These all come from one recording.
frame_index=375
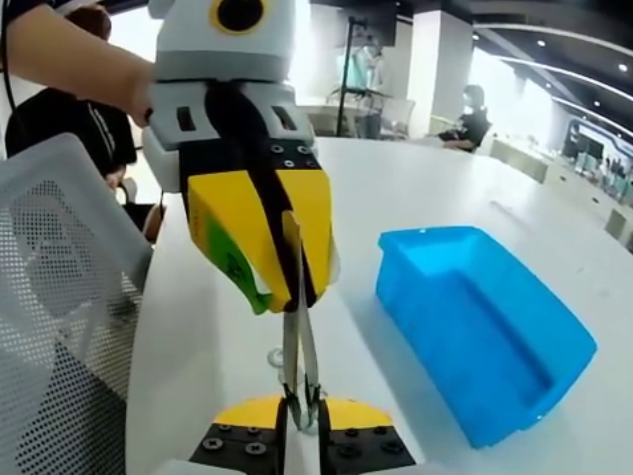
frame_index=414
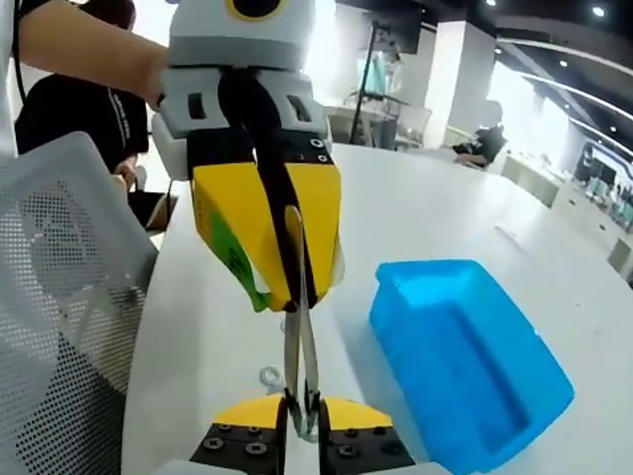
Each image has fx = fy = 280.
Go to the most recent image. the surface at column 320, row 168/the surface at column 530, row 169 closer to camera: the surface at column 320, row 168
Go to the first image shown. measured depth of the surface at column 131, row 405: 11.8 cm
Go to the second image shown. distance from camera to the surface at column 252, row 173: 8.9 cm
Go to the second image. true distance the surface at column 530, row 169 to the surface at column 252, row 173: 334.7 cm
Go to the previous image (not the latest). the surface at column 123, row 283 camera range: 21.6 cm
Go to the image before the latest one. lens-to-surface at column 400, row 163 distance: 61.5 cm
